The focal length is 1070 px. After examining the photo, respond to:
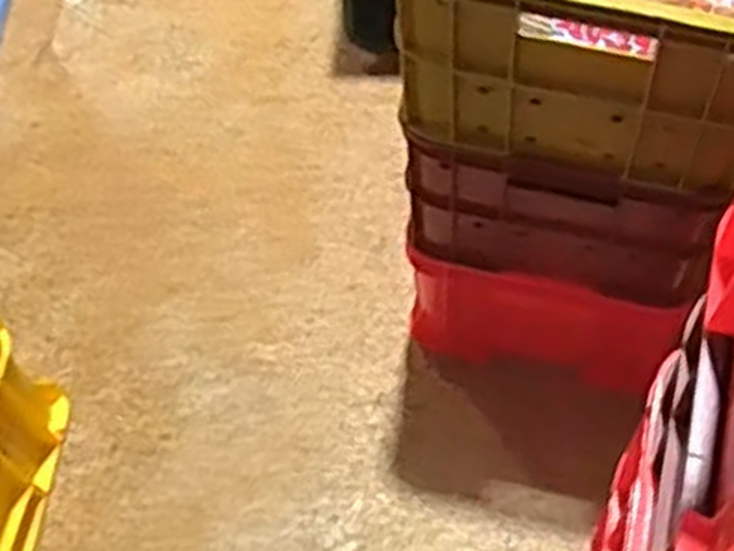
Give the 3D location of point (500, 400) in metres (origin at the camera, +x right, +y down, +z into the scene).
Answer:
(0.177, 0.161, 1.397)

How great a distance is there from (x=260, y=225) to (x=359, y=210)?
14.3 centimetres

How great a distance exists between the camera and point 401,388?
146.0cm

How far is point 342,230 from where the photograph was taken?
5.176 ft

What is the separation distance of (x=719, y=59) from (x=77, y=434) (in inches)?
38.98

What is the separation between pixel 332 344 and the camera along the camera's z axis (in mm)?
1500

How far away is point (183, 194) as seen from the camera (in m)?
1.625

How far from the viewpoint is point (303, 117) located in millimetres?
1673

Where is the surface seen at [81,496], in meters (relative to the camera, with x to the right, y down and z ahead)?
(-0.345, 0.270, 1.426)

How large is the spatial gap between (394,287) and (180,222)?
32.6 cm

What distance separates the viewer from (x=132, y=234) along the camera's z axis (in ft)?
5.256

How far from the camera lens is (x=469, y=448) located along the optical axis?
139.8cm

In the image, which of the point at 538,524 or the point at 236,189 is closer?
the point at 538,524

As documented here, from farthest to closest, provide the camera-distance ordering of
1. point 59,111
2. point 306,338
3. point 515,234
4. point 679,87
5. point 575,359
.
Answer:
point 59,111
point 306,338
point 575,359
point 515,234
point 679,87

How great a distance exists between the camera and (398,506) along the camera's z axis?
54.69 inches

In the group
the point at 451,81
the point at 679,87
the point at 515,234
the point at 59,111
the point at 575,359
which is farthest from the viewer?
the point at 59,111

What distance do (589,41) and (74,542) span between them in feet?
2.978

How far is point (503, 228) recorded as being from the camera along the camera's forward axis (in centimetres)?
114.6

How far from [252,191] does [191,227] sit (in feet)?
0.335

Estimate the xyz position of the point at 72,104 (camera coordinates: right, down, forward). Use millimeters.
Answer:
(-447, -269, 1730)

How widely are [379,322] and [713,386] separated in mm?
889

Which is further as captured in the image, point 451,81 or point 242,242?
point 242,242

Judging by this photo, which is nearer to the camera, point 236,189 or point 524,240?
point 524,240
